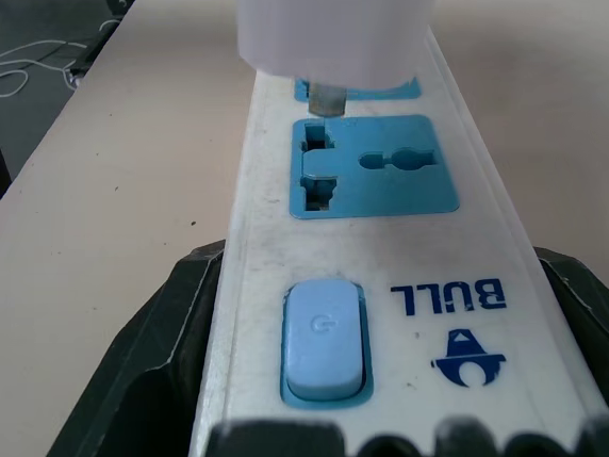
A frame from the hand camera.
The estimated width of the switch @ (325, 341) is 12 millimetres.
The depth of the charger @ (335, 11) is 57 millimetres.
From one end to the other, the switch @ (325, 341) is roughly 18 millimetres.
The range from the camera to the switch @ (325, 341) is 63 millimetres.
